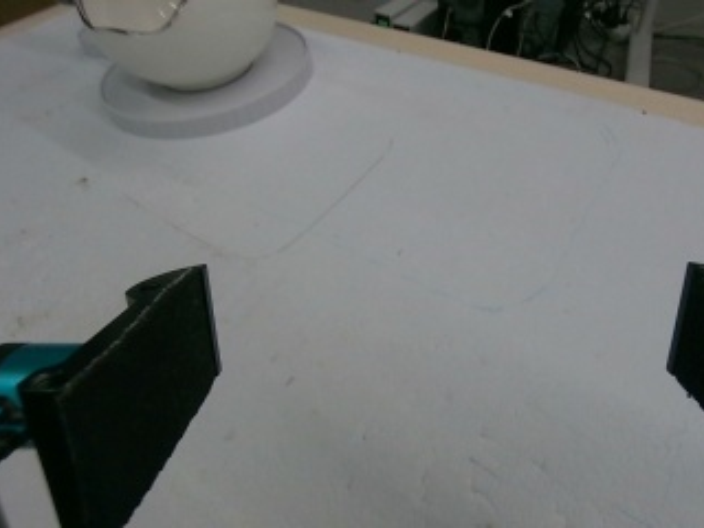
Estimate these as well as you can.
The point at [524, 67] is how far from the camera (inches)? About 14.8 inches.
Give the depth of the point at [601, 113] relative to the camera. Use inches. Roughly 12.1 inches.
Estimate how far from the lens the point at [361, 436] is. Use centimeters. The point at [361, 436] sits about 19.2 centimeters away.
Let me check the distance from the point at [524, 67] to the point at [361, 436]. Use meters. About 0.323 meters apart.
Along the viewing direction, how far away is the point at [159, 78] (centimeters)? The camera is 34.8 centimeters from the point at [159, 78].
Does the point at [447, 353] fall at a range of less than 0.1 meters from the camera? no
